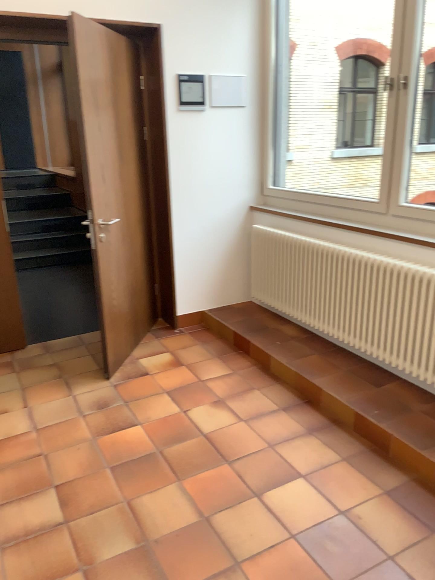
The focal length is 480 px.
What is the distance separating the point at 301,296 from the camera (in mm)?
3328

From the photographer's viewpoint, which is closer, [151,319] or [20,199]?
[20,199]

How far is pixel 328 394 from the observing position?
2.65 m

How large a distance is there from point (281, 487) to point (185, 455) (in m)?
0.49

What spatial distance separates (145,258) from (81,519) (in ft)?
7.28

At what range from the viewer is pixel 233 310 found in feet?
12.9

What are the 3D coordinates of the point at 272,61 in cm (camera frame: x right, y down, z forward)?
(42, -171, 368)

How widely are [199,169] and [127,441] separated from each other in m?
2.07

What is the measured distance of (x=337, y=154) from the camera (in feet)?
14.2

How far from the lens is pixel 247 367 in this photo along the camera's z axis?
3248 mm

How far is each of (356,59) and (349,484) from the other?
3595mm

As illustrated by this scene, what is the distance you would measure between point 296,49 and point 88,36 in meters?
1.78

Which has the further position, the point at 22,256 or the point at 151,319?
the point at 151,319

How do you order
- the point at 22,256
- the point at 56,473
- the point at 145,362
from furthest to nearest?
the point at 22,256, the point at 145,362, the point at 56,473

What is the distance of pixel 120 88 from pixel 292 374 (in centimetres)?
214

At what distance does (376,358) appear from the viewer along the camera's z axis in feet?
9.23

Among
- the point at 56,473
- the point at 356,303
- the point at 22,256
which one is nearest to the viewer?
the point at 56,473

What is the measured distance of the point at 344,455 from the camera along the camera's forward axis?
7.60 ft

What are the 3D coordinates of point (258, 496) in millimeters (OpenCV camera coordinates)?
(179, 913, 2059)

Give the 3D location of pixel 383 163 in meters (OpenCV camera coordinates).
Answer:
(0.96, -0.70, 2.77)

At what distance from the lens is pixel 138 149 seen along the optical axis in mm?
3678

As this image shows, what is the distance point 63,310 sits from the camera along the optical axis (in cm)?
404
